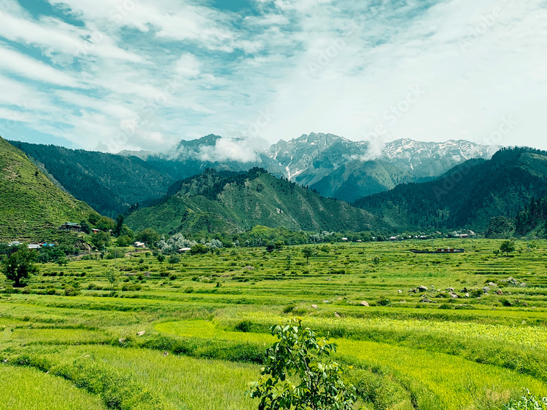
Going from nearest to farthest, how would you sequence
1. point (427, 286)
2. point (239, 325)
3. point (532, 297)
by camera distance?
point (239, 325) < point (532, 297) < point (427, 286)

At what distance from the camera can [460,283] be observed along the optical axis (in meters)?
68.9

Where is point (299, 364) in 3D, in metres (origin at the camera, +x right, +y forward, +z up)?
(0.77, 10.21, -4.45)

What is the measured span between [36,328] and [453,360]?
47254 mm

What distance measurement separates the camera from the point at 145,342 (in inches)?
1470

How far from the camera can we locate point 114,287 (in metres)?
78.9

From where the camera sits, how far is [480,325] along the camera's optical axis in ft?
128

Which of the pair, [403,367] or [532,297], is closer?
[403,367]

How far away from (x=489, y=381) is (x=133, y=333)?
33.5m

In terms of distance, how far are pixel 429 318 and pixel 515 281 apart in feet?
125

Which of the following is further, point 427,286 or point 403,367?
point 427,286

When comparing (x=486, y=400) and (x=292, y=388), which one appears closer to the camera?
(x=292, y=388)

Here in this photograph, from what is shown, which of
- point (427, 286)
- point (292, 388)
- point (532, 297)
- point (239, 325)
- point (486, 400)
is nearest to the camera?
point (292, 388)

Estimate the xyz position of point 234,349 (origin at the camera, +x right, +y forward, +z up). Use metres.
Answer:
(-3.32, 33.09, -12.95)

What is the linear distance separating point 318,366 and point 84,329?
4414 centimetres

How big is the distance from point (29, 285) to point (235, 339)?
229 feet

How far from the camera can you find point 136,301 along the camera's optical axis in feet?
211

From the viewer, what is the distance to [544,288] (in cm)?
5984

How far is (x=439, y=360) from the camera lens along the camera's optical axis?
91.9 feet

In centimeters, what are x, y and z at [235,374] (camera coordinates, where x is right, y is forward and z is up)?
(-275, 2812, -1283)

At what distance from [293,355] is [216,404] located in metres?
15.1

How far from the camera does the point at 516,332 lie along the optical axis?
33.8 meters

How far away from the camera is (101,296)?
2779 inches
